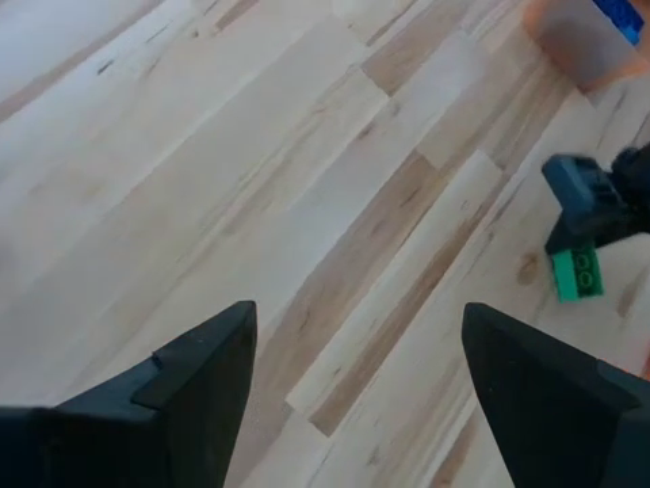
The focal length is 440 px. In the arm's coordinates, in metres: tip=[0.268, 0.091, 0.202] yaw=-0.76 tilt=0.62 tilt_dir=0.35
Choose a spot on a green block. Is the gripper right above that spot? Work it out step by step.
Green block: pixel (576, 263)
Spot straight below the gripper: (250, 333)
Gap right in the picture: about 0.289 m
Gap up in the picture: about 0.062 m
Picture right, in the arm's axes = (cos(yaw), sin(yaw)) = (cos(-0.76), sin(-0.76)) = (0.725, -0.689)
Picture up, in the arm's axes = (-sin(yaw), cos(yaw)) = (0.689, 0.725)
Move = gap right * picture right + gap up * picture up = 0.289 * (0.725, -0.689) + 0.062 * (0.689, 0.725) = (0.252, -0.154) m
New position = tip + move = (0.268, 0.091) + (0.252, -0.154) = (0.520, -0.063) m
Length of the move = sqrt(0.252^2 + (-0.154)^2) = 0.295 m
Lined up (within 0.02 m)? 0.295 >= 0.02, so no
